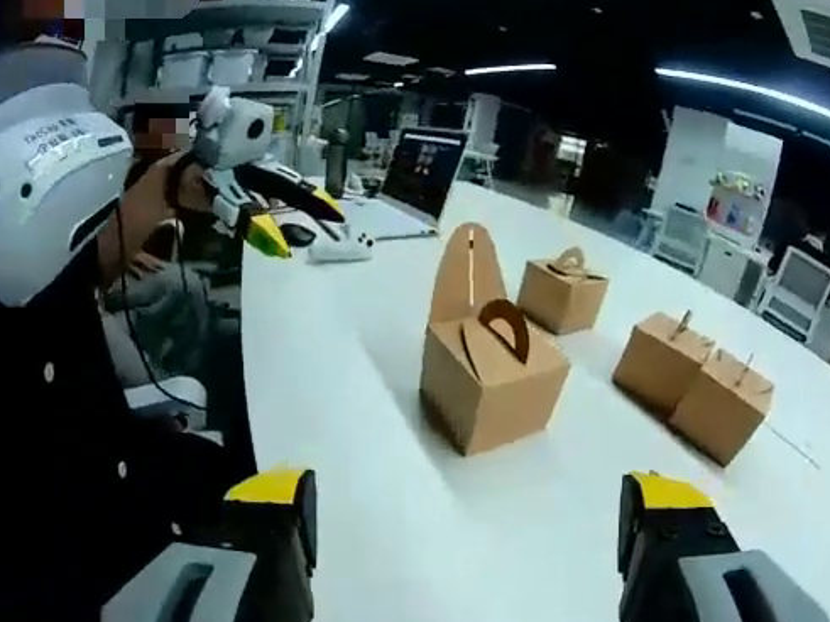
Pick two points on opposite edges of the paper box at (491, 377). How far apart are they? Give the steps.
True span ≈ 16.0 cm
Opposite edges: (435, 286), (526, 434)
Apparent span = √((526 − 435)² + (434 − 286)²) = 174 px
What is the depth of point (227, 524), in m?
0.063
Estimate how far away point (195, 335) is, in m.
1.005
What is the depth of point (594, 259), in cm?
92.1
